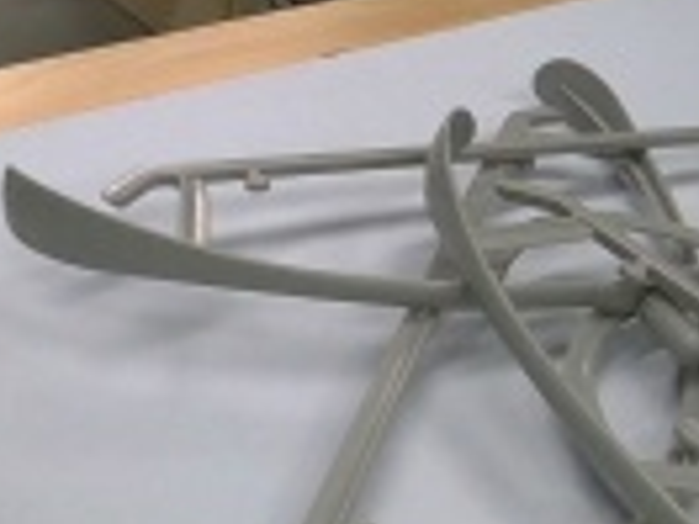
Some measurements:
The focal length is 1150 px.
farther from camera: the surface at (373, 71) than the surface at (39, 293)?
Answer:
yep
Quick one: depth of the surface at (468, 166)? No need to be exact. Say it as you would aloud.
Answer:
twenty inches
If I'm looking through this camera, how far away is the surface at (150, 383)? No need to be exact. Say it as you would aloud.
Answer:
fifteen inches
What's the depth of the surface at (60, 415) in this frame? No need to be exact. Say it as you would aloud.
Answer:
fourteen inches
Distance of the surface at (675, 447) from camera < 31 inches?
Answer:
yep
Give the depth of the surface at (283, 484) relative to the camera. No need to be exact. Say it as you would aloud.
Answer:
thirteen inches
